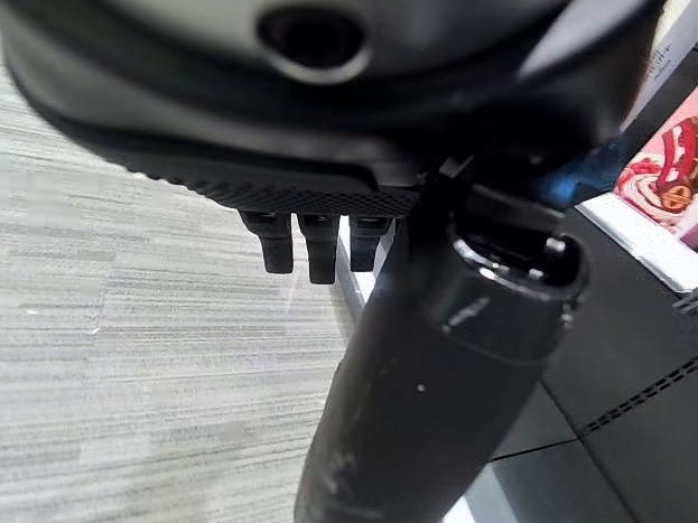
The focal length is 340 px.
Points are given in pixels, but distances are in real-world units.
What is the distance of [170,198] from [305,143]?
3.220 ft

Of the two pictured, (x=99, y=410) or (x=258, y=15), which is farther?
(x=99, y=410)

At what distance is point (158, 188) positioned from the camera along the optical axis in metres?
0.929

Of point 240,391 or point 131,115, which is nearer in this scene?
point 131,115

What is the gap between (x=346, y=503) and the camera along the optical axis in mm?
81

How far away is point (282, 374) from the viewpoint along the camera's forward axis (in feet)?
2.128

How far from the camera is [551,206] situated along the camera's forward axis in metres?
0.060

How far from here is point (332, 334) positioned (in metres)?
0.768

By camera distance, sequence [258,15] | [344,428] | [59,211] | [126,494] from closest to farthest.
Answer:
[258,15], [344,428], [126,494], [59,211]

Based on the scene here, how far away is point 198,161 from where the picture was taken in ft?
0.194

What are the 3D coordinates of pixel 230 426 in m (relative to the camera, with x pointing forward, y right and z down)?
(0.551, -0.192, 0.268)

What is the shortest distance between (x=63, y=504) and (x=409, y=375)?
0.585 meters

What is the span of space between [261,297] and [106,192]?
0.455m

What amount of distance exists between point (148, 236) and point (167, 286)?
0.153 m

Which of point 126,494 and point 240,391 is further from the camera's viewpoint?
point 240,391

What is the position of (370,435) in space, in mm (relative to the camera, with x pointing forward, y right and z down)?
(74, 5, 39)

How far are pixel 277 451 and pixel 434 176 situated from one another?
0.598m

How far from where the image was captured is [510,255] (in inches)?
2.44

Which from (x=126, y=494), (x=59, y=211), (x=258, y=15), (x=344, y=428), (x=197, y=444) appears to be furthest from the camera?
(x=59, y=211)

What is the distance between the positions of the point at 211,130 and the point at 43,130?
121.8 centimetres

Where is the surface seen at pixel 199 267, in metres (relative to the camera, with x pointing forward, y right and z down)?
(0.772, -0.331, 0.013)

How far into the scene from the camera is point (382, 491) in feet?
0.251

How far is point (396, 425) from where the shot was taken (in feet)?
0.231
